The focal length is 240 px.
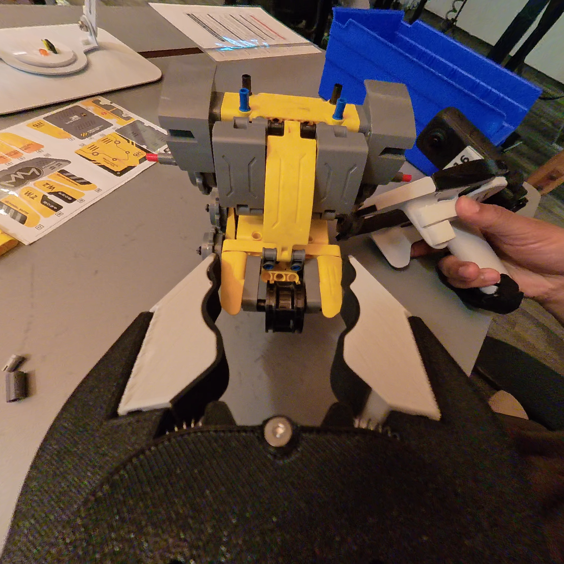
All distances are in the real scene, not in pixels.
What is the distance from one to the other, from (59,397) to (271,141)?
19.2 cm

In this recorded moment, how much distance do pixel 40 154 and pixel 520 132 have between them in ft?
13.704

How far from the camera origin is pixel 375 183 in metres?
0.138

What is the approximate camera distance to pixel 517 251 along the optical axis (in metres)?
0.209

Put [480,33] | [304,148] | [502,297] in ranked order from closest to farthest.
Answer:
[304,148] → [502,297] → [480,33]

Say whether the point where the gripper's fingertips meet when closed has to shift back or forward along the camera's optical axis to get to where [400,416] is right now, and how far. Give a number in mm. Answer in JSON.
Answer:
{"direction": "back", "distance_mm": 93}

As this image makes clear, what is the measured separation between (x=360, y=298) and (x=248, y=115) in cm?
10.3

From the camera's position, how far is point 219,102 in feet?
0.386

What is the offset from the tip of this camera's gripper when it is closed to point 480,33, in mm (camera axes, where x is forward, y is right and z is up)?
(3755, 3272, 4092)

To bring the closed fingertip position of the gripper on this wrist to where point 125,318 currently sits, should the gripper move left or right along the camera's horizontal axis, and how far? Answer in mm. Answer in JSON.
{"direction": "left", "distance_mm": 115}

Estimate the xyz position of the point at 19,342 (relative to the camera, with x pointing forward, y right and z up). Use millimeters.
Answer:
(153, -169, -39)

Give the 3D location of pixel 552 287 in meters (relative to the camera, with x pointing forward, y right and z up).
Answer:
(0.209, 0.240, -0.005)

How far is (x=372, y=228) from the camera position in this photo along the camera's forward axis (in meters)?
0.245

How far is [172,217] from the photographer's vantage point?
8.94 inches

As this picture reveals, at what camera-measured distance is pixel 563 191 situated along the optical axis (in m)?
2.267

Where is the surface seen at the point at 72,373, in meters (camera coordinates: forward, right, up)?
(0.152, -0.134, -0.059)

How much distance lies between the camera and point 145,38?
1.254 ft

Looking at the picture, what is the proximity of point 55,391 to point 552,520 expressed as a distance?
343 mm

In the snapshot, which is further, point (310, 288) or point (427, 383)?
point (310, 288)

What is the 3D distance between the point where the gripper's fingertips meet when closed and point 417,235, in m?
0.180

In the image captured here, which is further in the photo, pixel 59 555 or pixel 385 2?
pixel 385 2

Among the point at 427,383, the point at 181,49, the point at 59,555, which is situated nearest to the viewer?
the point at 59,555

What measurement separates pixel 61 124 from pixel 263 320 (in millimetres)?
302

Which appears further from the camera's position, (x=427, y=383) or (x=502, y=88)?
(x=502, y=88)

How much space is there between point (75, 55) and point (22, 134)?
0.521ft

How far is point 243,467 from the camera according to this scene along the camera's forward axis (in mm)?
47

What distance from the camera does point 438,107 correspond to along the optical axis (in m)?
0.310
